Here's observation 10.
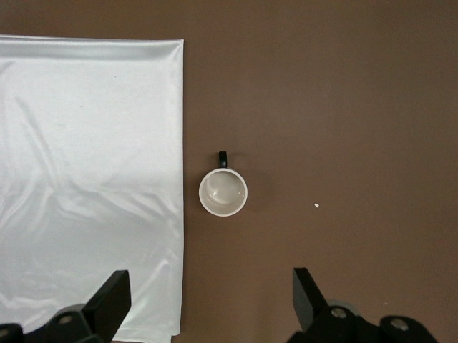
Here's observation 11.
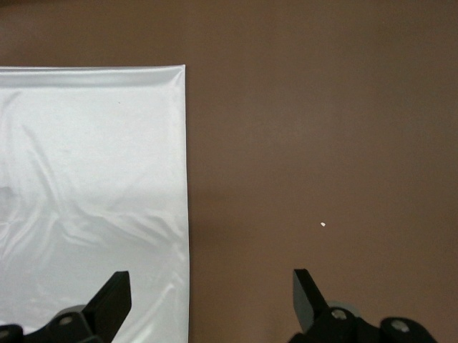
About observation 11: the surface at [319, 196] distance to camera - 24.2 inches
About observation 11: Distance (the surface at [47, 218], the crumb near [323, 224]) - 24.7 inches
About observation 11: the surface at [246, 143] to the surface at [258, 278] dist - 12.1 inches
